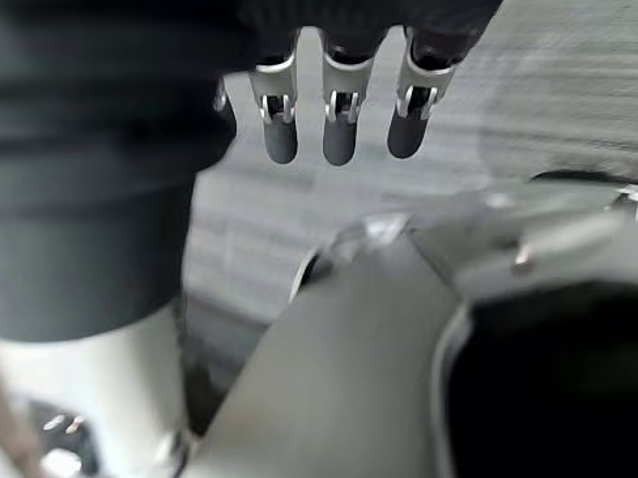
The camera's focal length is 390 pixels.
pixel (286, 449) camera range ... 3.3 inches
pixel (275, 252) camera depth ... 32.5 inches
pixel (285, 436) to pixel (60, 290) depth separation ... 1.0 inches
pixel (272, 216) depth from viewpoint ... 32.2 inches
